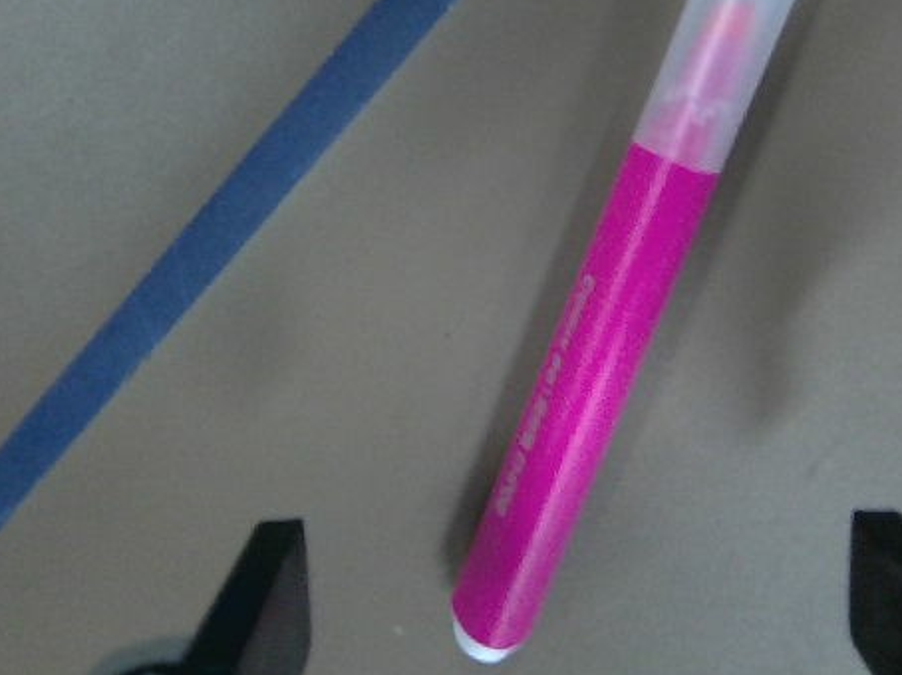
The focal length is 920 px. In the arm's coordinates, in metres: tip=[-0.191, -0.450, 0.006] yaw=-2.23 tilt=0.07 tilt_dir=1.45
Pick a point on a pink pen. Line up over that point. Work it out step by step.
Pink pen: pixel (612, 346)
Going straight down, the gripper lands at: (572, 531)
Gap right in the picture ≈ 0.007 m
Gap up in the picture ≈ 0.036 m
Picture right, in the arm's axes = (cos(yaw), sin(yaw)) = (cos(-2.23), sin(-2.23)) = (-0.612, -0.790)
Picture up, in the arm's axes = (-sin(yaw), cos(yaw)) = (0.790, -0.612)
Move = gap right × picture right + gap up × picture up = 0.007 × (-0.612, -0.790) + 0.036 × (0.790, -0.612) = (0.024, -0.028) m
New position = tip + move = (-0.191, -0.450) + (0.024, -0.028) = (-0.167, -0.478) m
Distance to move = √(0.024² + (-0.028)²) = 0.037 m
Lined up already (within 0.02 m)? 0.037 ≥ 0.02, so no
